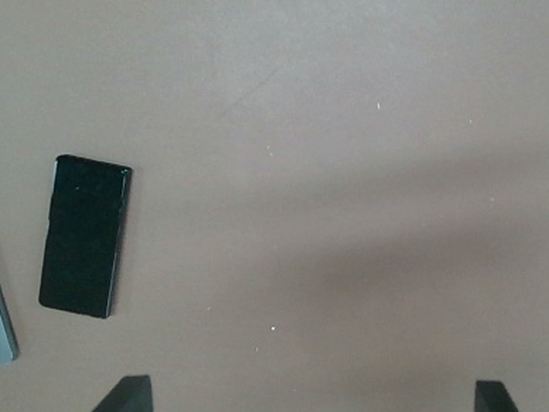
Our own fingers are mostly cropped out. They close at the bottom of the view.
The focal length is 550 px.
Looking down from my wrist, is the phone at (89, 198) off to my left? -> yes
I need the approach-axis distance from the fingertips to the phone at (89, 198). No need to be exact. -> about 37 cm
